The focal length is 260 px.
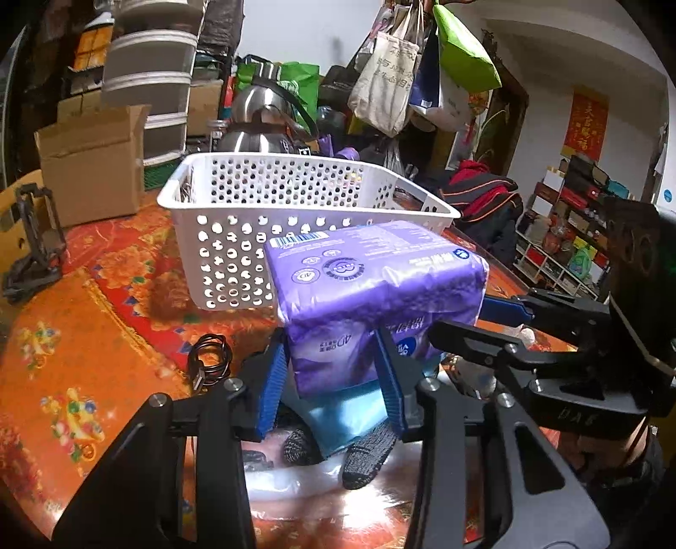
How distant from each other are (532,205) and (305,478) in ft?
9.95

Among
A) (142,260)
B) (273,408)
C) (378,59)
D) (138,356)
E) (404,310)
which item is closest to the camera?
(273,408)

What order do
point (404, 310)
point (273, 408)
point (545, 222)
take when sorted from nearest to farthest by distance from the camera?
point (273, 408) < point (404, 310) < point (545, 222)

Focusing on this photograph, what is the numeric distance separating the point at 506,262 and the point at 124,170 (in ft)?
3.46

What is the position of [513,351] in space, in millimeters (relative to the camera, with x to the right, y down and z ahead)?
(86, 40, 96)

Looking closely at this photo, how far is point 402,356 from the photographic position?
0.10 metres

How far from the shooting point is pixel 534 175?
86.57 inches

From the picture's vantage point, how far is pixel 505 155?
2373 mm

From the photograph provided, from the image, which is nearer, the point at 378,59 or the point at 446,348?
the point at 446,348

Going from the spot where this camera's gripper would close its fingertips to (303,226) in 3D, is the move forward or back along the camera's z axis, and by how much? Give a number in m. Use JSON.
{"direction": "forward", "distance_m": 0.070}

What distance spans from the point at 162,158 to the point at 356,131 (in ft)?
3.04

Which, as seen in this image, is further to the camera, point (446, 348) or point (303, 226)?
point (303, 226)

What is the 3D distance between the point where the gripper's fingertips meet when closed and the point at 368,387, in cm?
5.3

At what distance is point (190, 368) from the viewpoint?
16.8 centimetres

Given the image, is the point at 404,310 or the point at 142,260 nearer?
the point at 404,310

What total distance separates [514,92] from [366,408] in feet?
11.02

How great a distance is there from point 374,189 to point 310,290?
33.8 centimetres

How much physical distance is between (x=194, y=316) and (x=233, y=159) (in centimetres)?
22.0

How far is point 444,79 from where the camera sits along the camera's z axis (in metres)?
0.66

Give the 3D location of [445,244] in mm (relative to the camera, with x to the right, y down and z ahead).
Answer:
(68, -13, 144)

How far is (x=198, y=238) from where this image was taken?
179mm

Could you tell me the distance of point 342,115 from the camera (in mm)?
1124

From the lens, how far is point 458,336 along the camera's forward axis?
0.13 m

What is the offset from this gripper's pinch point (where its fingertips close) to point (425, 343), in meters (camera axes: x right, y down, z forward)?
(0.055, 0.011, 0.010)

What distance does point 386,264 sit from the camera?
12.8 cm

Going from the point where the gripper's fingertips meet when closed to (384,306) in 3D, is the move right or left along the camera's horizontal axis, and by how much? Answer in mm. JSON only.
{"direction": "right", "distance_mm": 25}

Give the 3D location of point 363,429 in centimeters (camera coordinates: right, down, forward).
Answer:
(2.0, 9.8, 13.3)
